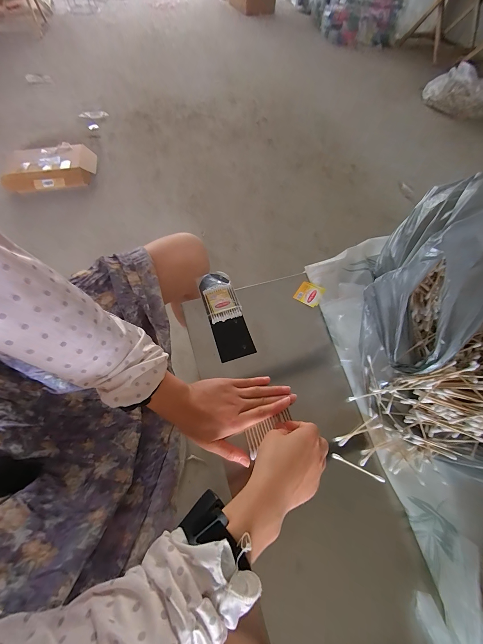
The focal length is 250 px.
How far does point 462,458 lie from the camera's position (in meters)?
0.322

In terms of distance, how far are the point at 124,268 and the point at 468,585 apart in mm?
591

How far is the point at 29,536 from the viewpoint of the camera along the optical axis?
26.2 cm

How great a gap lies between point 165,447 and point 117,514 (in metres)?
0.091

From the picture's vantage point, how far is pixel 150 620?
163mm

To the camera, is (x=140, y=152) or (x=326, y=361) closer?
(x=326, y=361)

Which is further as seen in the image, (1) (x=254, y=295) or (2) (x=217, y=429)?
(1) (x=254, y=295)

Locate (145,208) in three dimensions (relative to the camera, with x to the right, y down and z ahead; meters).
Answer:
(-0.544, -0.647, 1.432)

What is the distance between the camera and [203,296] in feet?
1.535

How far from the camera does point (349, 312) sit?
1.434 ft

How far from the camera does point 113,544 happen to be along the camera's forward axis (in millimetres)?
289

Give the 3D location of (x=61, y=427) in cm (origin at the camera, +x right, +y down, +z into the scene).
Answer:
(-25.8, 15.1, 36.1)

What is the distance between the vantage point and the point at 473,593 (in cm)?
26.6

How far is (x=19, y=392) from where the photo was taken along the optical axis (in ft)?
1.083

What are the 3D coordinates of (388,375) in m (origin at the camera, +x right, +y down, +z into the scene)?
(0.224, 0.082, 0.383)

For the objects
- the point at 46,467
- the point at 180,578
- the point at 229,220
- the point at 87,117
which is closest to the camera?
the point at 180,578

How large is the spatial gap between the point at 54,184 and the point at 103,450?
153.5cm

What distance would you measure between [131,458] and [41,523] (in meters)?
0.104

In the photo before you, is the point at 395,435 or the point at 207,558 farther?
the point at 395,435

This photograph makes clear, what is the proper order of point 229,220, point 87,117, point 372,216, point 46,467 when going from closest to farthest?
1. point 46,467
2. point 229,220
3. point 372,216
4. point 87,117

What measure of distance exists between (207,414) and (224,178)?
1.490m

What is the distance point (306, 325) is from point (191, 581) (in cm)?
36.4

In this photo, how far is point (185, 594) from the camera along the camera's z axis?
171 millimetres
